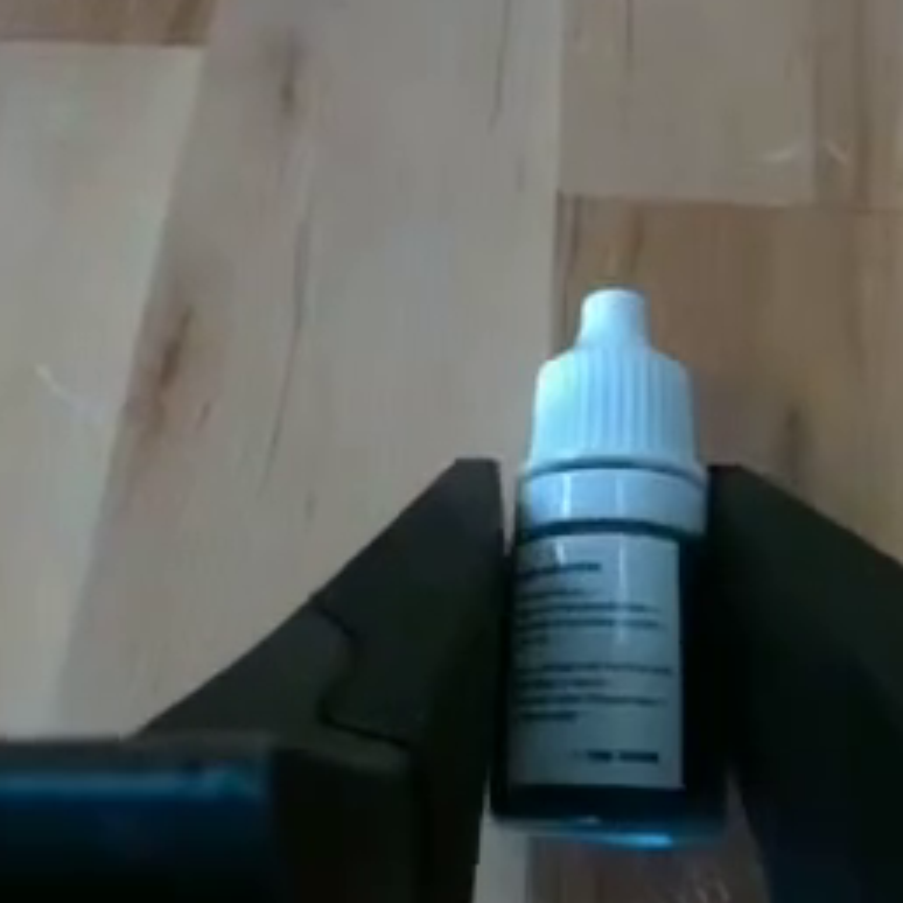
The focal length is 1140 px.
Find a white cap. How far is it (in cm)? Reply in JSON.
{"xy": [610, 407], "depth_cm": 9.9}
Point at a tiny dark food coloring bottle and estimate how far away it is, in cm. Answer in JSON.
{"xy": [593, 652], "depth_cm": 8.9}
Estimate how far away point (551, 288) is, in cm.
12.4
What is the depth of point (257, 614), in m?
0.107
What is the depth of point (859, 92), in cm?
13.7
